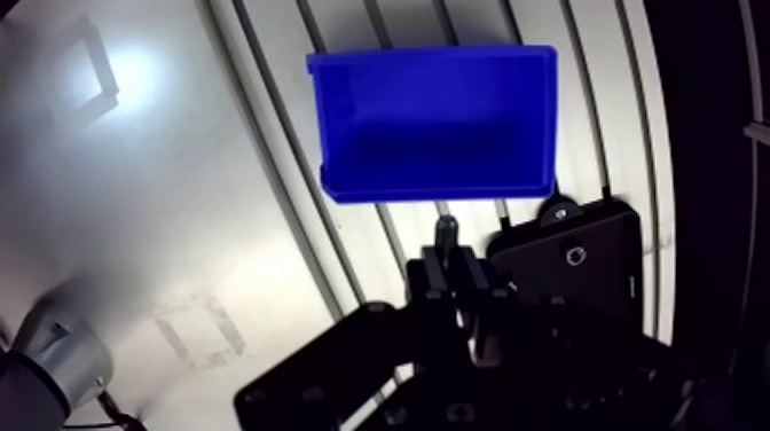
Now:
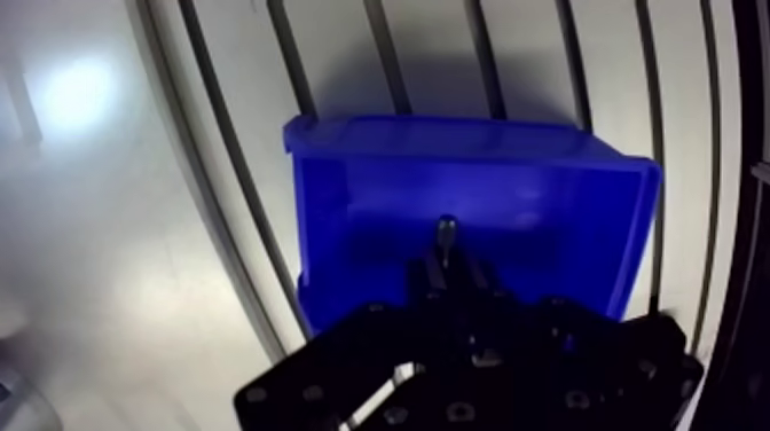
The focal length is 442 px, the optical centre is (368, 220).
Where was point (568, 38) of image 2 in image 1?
out of view
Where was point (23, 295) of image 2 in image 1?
[89, 229]
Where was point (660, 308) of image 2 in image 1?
[613, 194]
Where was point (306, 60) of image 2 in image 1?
[317, 16]
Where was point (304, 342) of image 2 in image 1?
[326, 234]
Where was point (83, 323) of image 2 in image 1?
[142, 244]
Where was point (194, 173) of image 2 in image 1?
[240, 101]
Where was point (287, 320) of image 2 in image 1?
[312, 215]
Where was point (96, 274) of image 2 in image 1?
[159, 194]
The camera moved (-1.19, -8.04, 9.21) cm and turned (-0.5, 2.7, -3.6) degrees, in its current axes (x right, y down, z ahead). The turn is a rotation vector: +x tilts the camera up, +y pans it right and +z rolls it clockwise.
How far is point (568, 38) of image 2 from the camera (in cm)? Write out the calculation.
Same point in image 1: out of view, so can't triangulate
Depth by eye ≈ 21.0 cm
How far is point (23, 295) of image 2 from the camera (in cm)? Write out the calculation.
Same point in image 1: (89, 229)
Lens distortion: too large to triangulate
Depth by eye ≈ 30.1 cm
